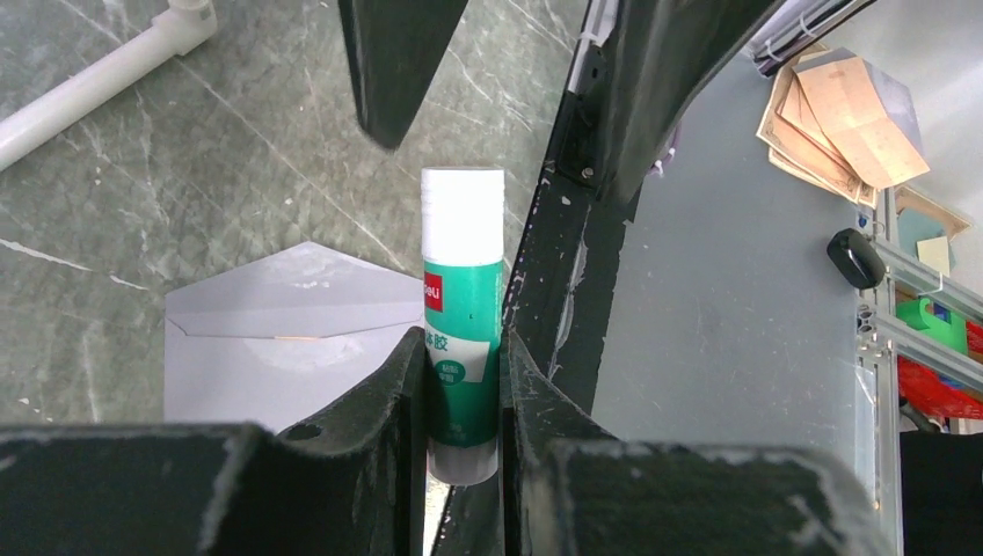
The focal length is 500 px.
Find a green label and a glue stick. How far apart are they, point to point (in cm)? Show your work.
Green label: pixel (461, 289), depth ≈ 11.6 cm
Glue stick: pixel (461, 190), depth ≈ 11.1 cm
Offset across the image ≈ 2.2 cm
Depth offset = 11.6 - 11.1 = 0.5 cm
Straight-line distance = √(offset across the image² + depth offset²) = √(2.2² + 0.5²) = 2.3 cm
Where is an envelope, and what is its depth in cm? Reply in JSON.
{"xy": [284, 329], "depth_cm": 42.3}
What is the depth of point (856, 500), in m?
0.032
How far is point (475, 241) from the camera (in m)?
0.114
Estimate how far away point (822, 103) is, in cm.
74.8
